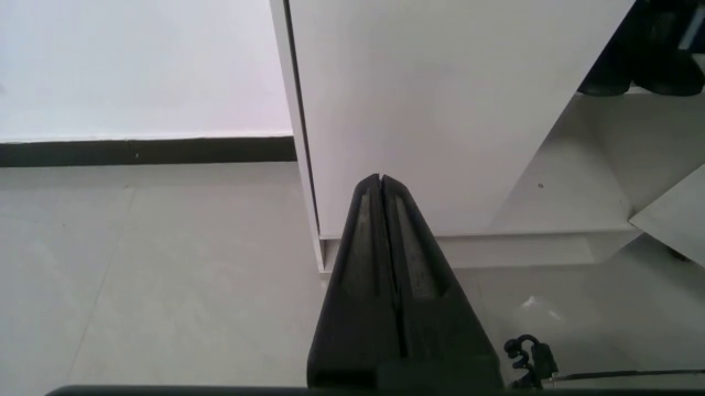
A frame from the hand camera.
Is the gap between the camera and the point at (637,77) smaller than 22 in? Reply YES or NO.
YES.

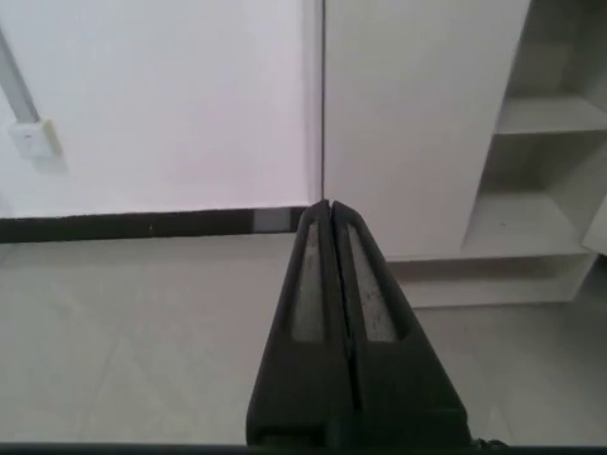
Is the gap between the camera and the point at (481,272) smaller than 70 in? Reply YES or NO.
YES.

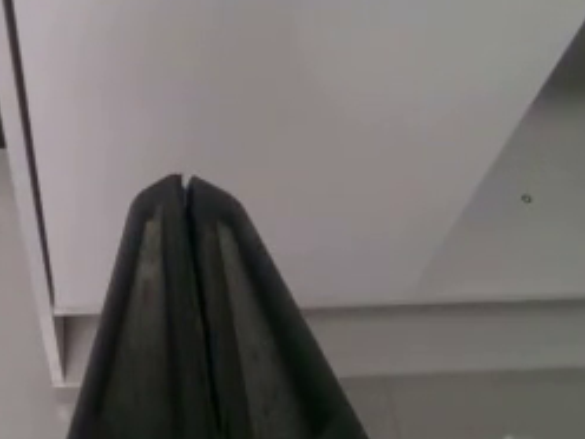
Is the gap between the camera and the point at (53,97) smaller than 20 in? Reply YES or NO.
YES.

